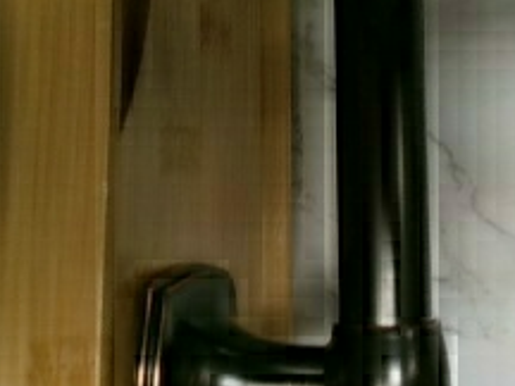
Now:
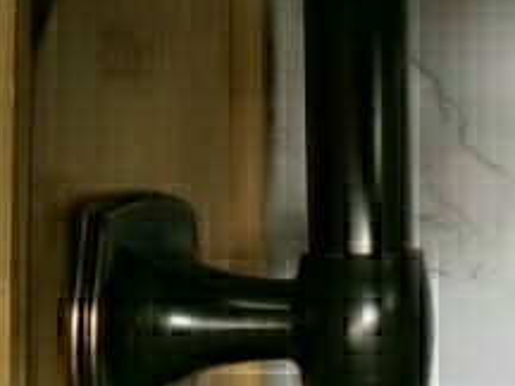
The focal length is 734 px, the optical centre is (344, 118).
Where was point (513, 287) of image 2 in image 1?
out of view
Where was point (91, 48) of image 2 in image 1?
[157, 142]
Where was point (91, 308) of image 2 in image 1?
[158, 372]
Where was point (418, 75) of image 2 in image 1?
[436, 149]
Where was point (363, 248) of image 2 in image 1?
[393, 317]
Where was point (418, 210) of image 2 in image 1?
[436, 276]
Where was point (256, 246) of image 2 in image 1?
[285, 303]
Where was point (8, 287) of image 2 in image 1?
[98, 356]
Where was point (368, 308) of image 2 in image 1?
[398, 371]
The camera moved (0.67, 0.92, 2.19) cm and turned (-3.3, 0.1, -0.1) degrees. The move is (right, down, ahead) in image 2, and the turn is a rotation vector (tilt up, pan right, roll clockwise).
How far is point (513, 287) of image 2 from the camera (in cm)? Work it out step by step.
Same point in image 1: out of view, so can't triangulate
Estimated depth: about 22.2 cm
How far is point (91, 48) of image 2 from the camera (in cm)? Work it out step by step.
Same point in image 1: (157, 142)
Lens distortion: small
Corrected for the turn = (157, 142) rotated by (3.3, -0.1, 0.1) degrees = (156, 99)
Disparity in x = 156 - 91 = 65 px
Pixels from centre = 156 - 344 = -188 px
Depth = (focal length * move right - pixels from centre * move ahead) / disparity = (734 * 0.67 - (-188) * 2.19) / 65 = (491.78 - (-411.72)) / 65 = 903.5 / 65 = 13.9 cm
